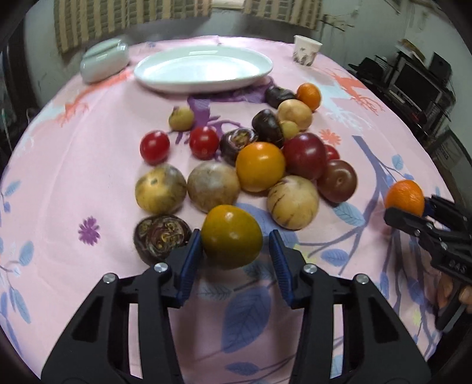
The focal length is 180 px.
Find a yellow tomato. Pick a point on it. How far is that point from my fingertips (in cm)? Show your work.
Where the fingertips would meet: pixel (235, 234), depth ~ 13.1 cm
Yellow tomato: pixel (232, 232), depth ~ 9.9 cm
Forward = object depth - fingertip depth = 9.9 - 13.1 = -3.2 cm
Right of the fingertips ~ -0.2 cm
Down from the fingertips ~ -0.9 cm
Distance = sqrt(forward**2 + right**2 + down**2) = sqrt((-3.2)**2 + (-0.2)**2 + (-0.9)**2) = 3.3 cm
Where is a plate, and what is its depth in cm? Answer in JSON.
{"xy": [203, 69], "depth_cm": 29.0}
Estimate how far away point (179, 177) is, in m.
0.128
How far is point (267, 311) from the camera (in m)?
0.100
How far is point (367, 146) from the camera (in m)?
0.219
